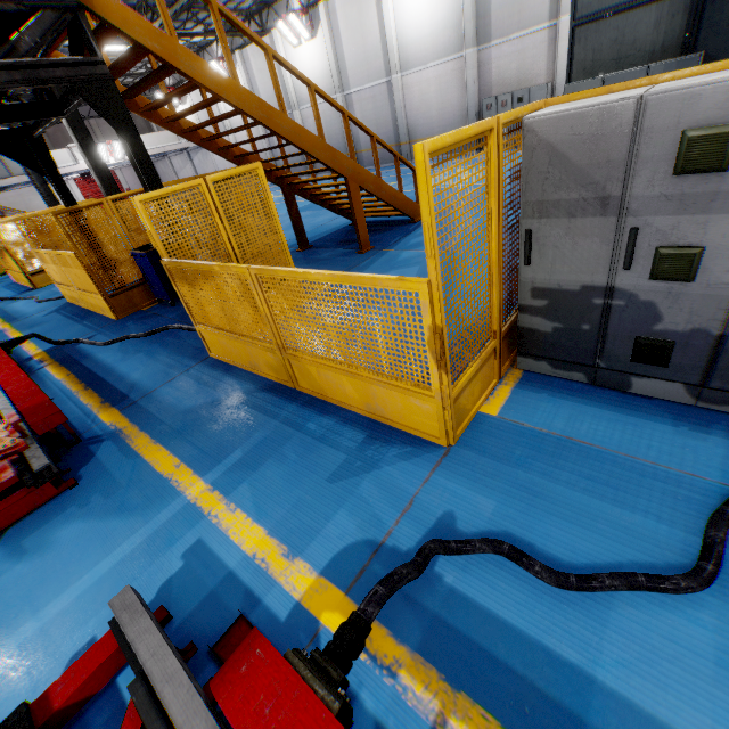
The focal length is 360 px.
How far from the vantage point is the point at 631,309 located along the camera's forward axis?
2801mm

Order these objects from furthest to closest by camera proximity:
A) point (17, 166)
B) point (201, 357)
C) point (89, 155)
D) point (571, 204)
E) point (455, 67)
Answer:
point (17, 166)
point (455, 67)
point (89, 155)
point (201, 357)
point (571, 204)

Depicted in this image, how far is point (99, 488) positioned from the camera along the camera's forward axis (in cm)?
359

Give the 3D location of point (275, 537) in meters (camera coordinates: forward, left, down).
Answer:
(2.73, 0.67, 1.29)

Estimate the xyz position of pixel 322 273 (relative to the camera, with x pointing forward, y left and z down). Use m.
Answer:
(2.87, 0.33, -0.71)

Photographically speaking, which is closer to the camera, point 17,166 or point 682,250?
point 682,250

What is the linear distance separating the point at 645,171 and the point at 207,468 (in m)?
4.15

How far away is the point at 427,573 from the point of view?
2295 mm

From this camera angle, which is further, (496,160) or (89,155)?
(89,155)

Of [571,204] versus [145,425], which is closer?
[571,204]

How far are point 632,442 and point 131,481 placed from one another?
4.43 metres

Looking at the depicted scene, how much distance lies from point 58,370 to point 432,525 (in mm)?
6935

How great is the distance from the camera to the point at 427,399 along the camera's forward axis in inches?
115

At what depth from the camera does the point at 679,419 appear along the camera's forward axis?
2846 mm

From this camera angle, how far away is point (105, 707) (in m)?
2.06

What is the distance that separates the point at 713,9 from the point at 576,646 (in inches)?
391

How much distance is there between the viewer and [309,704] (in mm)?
1405

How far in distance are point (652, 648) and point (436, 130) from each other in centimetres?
2227

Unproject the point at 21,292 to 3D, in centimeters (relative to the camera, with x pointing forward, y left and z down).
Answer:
(1304, 1229, -259)

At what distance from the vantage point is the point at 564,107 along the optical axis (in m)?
2.49

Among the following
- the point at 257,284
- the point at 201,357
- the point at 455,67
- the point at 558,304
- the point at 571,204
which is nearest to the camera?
the point at 571,204

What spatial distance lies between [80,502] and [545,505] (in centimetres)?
408

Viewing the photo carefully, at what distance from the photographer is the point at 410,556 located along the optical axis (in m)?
2.41
